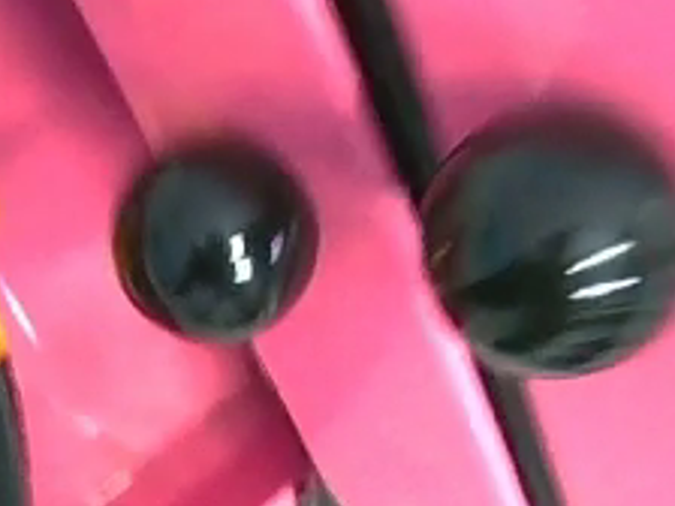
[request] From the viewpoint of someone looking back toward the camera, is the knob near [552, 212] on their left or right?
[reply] left
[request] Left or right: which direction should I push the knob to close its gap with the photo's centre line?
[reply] left
